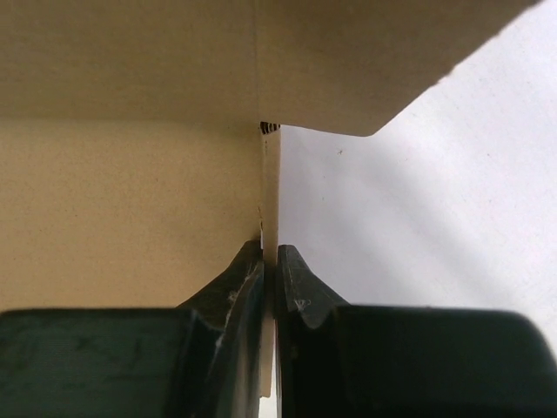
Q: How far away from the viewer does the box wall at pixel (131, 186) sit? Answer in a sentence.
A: From where the picture was taken, the box wall at pixel (131, 186) is about 5.9 inches away.
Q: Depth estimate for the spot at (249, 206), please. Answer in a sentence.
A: The z-distance from the camera to the spot at (249, 206) is 6.0 inches.
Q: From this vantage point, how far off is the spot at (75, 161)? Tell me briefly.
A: The depth of the spot at (75, 161) is 5.8 inches.
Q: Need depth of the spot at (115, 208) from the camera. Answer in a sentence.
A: In camera coordinates, the spot at (115, 208) has a depth of 6.1 inches.
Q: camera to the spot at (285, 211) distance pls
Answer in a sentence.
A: The spot at (285, 211) lies at roughly 6.5 inches from the camera.
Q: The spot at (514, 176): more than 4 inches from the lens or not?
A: yes
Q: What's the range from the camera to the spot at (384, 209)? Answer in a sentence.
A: The estimated depth of the spot at (384, 209) from the camera is 6.6 inches.
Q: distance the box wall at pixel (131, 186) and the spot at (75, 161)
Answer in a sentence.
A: The estimated distance from the spot at (75, 161) to the box wall at pixel (131, 186) is 1.0 inches.
